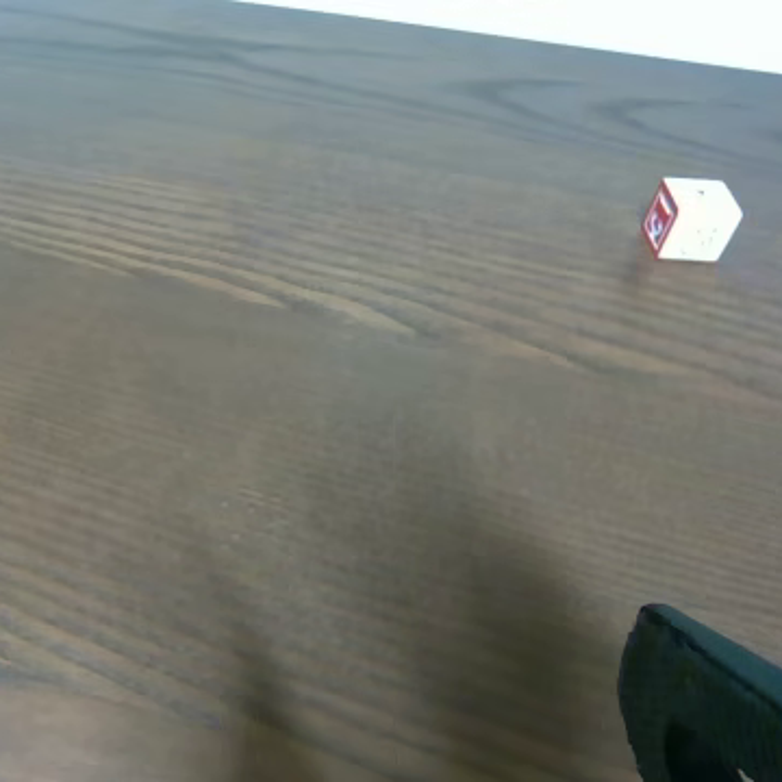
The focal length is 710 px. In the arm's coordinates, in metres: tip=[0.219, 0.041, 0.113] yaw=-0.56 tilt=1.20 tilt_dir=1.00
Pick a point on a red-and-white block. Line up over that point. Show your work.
Red-and-white block: at (691, 220)
Spot straight below the gripper: below the picture
Gap right in the picture ≈ 0.194 m
Gap up in the picture ≈ 0.250 m
Picture right, in the arm's axes = (cos(yaw), sin(yaw)) = (cos(-0.56), sin(-0.56)) = (0.847, -0.531)
Picture up, in the arm's axes = (-sin(yaw), cos(yaw)) = (0.531, 0.847)
Move = gap right · picture right + gap up · picture up = 0.194 · (0.847, -0.531) + 0.250 · (0.531, 0.847) = (0.297, 0.109) m
New position = tip + move = (0.219, 0.041) + (0.297, 0.109) = (0.516, 0.150) m
Length of the move = √(0.297² + 0.109²) = 0.316 m
Lined up already (within 0.02 m)? 0.316 ≥ 0.02, so no
